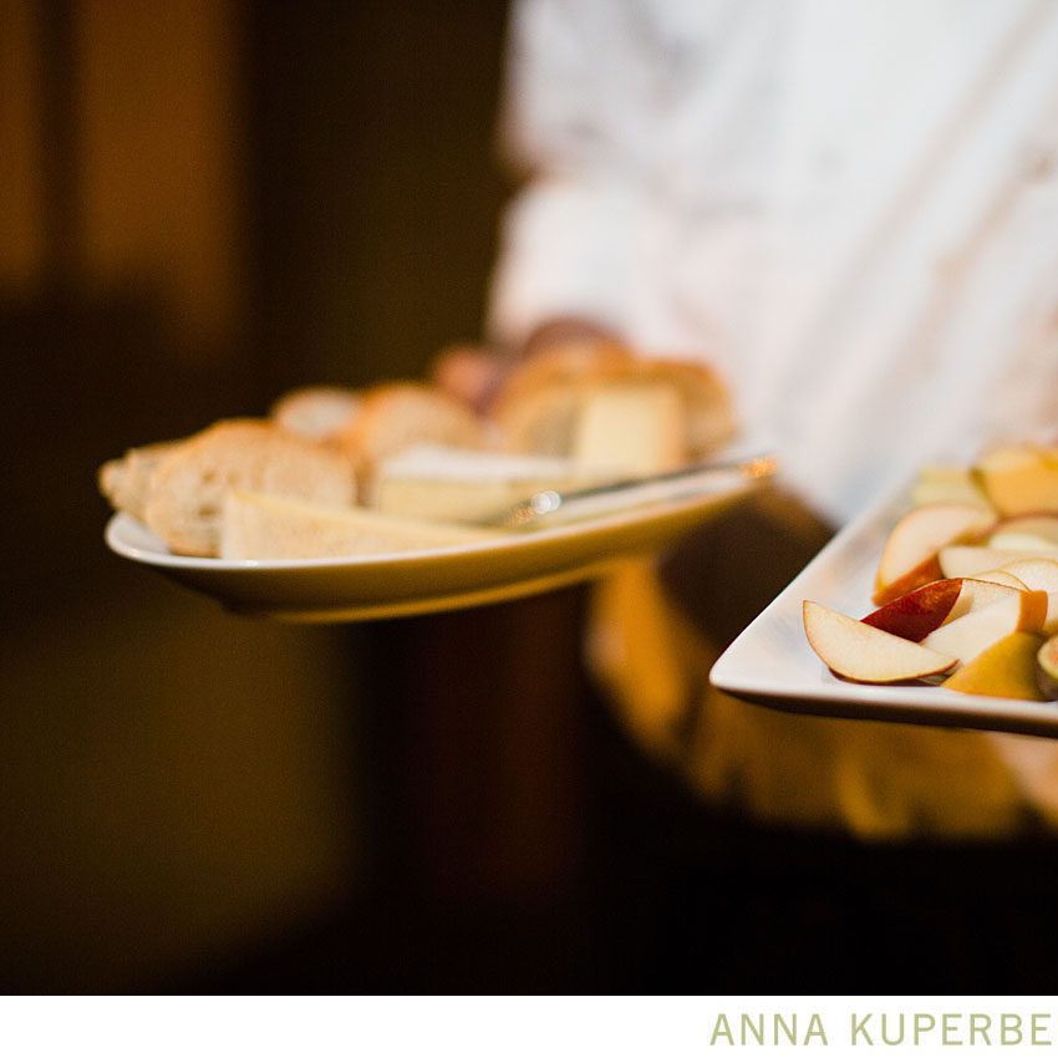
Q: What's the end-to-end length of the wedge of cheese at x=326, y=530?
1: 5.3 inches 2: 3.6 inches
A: 1
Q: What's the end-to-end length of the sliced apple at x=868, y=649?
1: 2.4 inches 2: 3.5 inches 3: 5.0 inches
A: 1
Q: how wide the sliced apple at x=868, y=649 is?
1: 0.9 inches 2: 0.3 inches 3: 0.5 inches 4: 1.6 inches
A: 1
